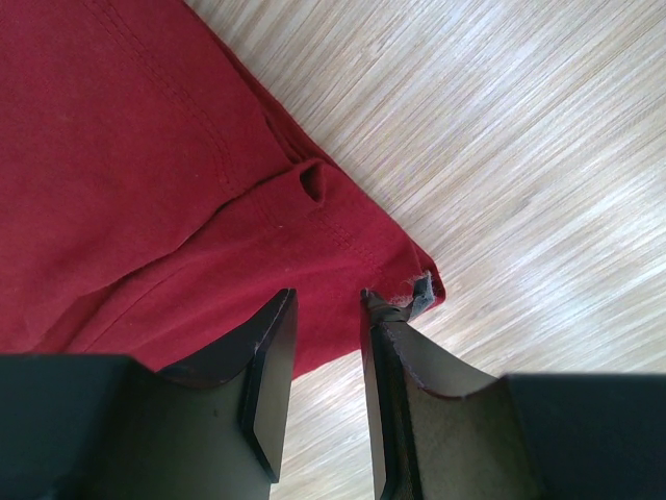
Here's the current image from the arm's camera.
Question: i need the depth for the red cloth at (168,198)
Round it.
Answer: approximately 0.16 metres

Question: does the tool need to go right to center on the red cloth
Answer: no

